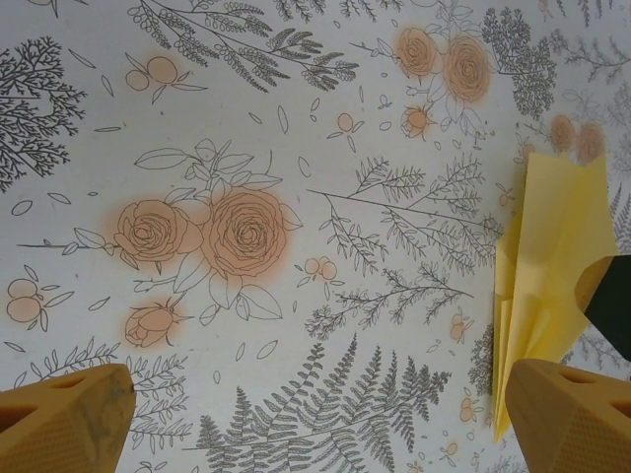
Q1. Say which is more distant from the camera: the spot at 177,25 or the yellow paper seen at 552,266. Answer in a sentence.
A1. Depth comparison of the spot at 177,25 and the yellow paper seen at 552,266: the farther is the yellow paper seen at 552,266.

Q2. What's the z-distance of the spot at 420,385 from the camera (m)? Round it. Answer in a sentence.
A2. From where the picture was taken, the spot at 420,385 is about 0.24 metres away.

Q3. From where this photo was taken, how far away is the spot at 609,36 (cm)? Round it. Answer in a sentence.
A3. From the viewpoint of this photo, the spot at 609,36 is 31 centimetres away.

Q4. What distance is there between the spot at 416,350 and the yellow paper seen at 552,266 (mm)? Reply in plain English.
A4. Straight-line distance, the spot at 416,350 to the yellow paper seen at 552,266: 123 millimetres.

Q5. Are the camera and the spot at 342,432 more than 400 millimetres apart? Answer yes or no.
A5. No

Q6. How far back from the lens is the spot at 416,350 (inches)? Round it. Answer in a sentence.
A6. In camera coordinates, the spot at 416,350 has a depth of 9 inches.

